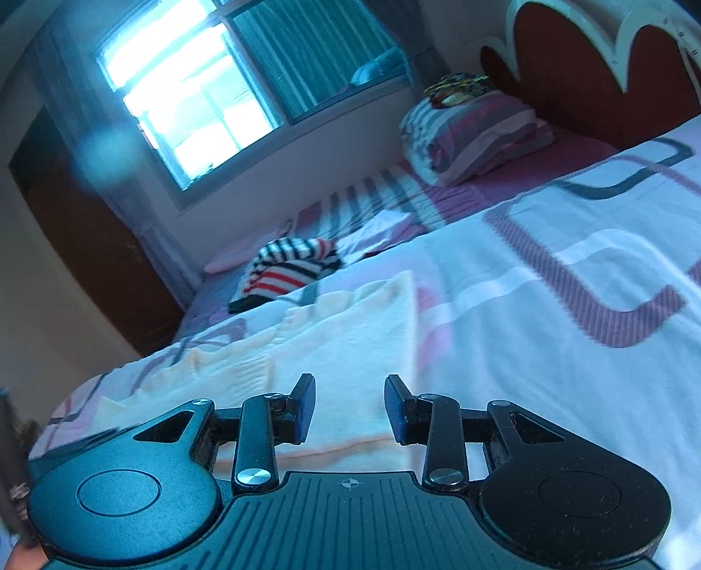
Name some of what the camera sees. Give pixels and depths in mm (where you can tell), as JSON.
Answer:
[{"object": "white cloth", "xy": [381, 228], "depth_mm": 1016}, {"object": "bed cover", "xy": [548, 307], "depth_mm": 205}, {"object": "red headboard", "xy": [592, 75]}, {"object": "window", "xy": [189, 110]}]

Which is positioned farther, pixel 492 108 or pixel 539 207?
pixel 492 108

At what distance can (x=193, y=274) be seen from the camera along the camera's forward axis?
199.9 cm

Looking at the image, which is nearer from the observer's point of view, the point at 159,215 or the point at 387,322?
the point at 387,322

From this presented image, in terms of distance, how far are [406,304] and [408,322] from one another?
0.020m

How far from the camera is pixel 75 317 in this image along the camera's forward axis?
6.617ft

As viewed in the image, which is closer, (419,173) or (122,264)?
(419,173)

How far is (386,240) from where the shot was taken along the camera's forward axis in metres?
0.950

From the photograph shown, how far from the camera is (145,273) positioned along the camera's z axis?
2037 millimetres

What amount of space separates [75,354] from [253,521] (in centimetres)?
288.9

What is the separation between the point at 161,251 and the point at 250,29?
4.937 feet

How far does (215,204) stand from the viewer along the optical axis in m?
1.843

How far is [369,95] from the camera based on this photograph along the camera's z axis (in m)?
1.543

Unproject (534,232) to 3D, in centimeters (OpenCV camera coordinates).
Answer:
(18.2, -6.9, 27.6)

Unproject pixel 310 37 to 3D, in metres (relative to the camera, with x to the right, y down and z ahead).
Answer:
(-0.217, -1.608, 1.496)

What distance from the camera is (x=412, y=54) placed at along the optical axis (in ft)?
4.411

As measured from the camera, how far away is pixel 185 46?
136.0cm

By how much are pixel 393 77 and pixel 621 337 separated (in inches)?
73.64
